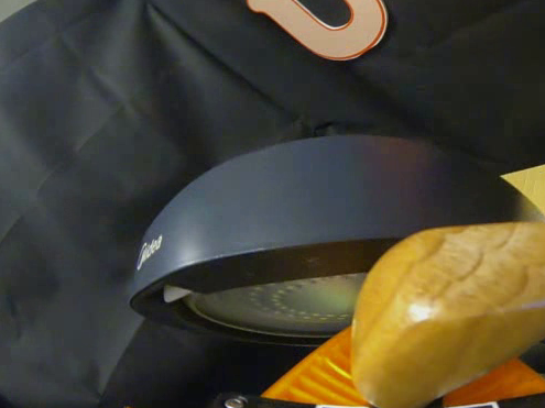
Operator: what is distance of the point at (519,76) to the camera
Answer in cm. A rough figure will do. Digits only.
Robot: 40
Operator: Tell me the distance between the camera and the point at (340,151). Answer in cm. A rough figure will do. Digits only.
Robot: 9
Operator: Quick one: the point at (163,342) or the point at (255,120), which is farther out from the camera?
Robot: point at (255,120)
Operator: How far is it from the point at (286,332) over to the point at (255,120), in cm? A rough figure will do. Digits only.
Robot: 70
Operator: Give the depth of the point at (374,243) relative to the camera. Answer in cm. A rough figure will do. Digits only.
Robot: 7
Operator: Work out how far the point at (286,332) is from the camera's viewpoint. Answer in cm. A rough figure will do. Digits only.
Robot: 24
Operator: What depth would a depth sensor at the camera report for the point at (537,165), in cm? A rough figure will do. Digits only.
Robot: 52
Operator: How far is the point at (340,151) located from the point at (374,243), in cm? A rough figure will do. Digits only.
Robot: 3
